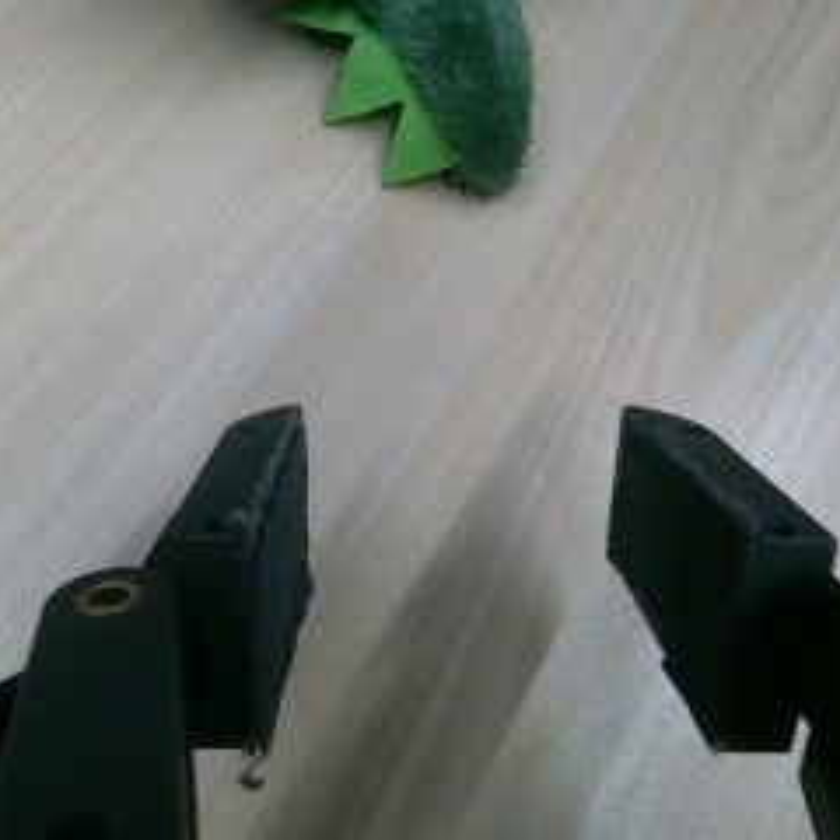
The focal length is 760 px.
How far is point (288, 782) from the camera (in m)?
0.11
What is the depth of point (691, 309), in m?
0.14
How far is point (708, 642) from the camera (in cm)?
7.6
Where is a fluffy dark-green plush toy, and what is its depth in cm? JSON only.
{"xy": [439, 50], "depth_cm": 13.7}
